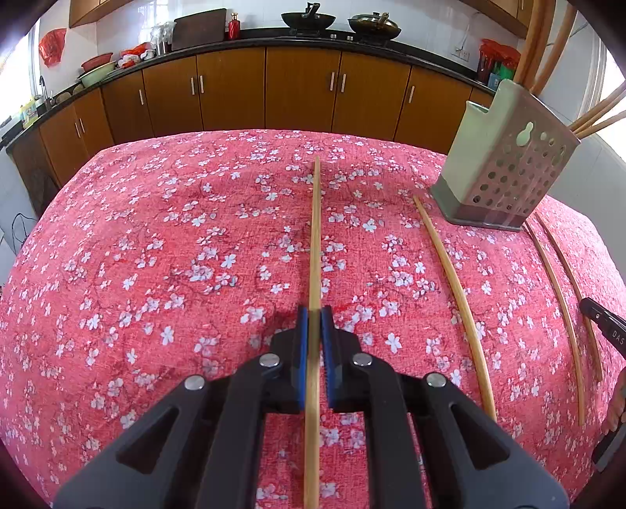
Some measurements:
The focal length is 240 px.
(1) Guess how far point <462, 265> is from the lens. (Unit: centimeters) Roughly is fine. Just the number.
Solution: 16
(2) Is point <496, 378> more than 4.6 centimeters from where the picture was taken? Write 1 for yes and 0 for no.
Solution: 1
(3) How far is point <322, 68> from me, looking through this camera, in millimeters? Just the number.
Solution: 917
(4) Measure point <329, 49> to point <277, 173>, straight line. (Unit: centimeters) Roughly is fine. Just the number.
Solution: 111
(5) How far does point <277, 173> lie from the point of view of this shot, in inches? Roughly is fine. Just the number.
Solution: 8
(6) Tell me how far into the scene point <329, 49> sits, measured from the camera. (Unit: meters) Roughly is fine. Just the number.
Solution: 0.83
